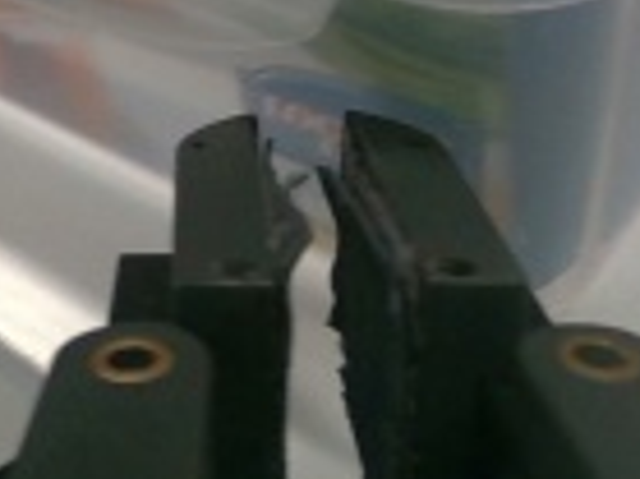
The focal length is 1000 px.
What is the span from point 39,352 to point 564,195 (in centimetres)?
6.6

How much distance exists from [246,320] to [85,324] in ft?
0.191

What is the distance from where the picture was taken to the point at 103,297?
0.436 ft

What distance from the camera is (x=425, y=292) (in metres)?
0.074

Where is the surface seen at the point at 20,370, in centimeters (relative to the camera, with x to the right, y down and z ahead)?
(-3.9, 1.7, 12.9)

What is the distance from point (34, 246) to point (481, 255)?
3.49 inches

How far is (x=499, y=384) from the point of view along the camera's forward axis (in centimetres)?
7.3

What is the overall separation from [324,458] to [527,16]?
5.0 centimetres

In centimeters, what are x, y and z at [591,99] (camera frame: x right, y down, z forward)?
(2.4, -1.3, 9.2)

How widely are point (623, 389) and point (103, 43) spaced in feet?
0.249

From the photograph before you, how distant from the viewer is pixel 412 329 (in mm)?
75

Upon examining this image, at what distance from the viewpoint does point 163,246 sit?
0.140 m

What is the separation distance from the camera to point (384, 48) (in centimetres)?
8.7

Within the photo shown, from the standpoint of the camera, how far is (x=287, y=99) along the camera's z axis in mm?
99

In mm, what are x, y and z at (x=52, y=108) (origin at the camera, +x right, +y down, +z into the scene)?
(-44, -21, 159)

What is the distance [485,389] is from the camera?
0.248ft

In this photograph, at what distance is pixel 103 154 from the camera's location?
15.9 cm
